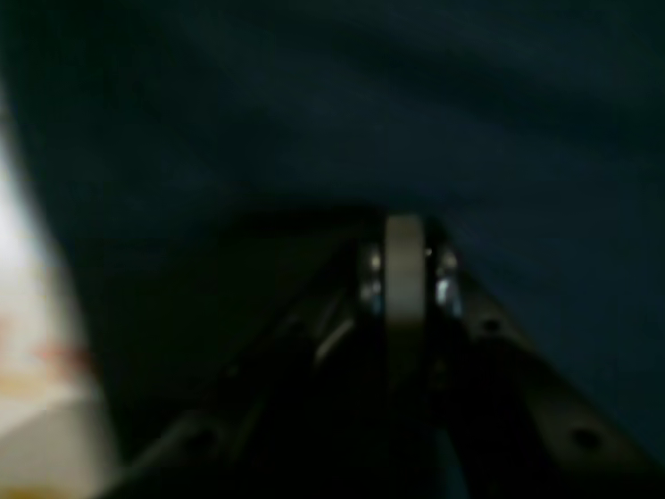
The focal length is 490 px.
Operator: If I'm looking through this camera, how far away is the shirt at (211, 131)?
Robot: 0.122 m from the camera.
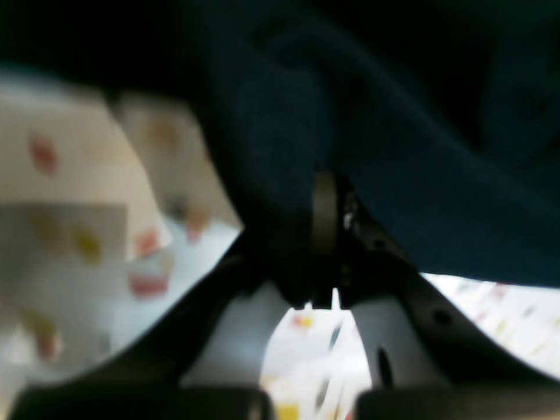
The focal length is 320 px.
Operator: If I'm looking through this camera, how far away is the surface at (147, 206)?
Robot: 0.122 m from the camera.
